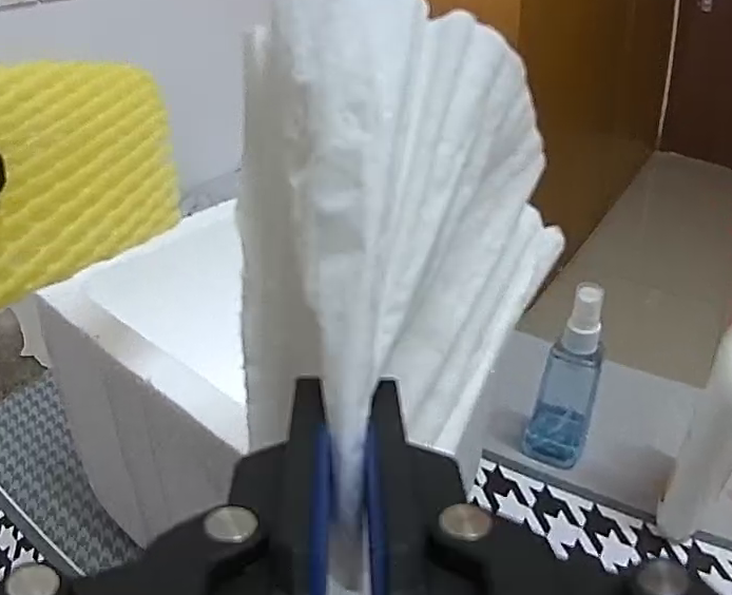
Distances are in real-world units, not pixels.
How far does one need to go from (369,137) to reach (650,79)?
10.660 ft

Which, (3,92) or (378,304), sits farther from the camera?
(3,92)

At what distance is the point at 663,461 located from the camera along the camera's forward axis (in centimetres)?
41.9

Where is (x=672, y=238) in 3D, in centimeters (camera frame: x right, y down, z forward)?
(127.8, -21.9, 247.7)

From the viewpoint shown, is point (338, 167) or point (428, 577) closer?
point (428, 577)

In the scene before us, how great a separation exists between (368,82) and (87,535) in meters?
0.349

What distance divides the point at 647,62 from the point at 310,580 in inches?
123.06

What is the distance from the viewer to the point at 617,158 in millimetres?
2552

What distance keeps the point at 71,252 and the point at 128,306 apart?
0.154m

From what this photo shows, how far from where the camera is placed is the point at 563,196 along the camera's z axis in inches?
77.08

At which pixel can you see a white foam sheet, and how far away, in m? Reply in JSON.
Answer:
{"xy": [386, 198], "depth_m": 0.111}

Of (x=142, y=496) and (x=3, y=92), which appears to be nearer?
(x=3, y=92)

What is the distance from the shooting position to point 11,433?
42.1 centimetres

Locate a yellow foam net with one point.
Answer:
(22, 188)

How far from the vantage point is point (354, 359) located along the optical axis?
0.106 m

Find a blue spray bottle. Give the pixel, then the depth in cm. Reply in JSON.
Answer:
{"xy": [567, 388], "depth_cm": 39.7}

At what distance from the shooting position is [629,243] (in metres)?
2.423

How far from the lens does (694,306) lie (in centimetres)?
202.8

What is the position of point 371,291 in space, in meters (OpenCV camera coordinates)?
(0.001, -0.001, 0.108)

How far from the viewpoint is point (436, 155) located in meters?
0.122
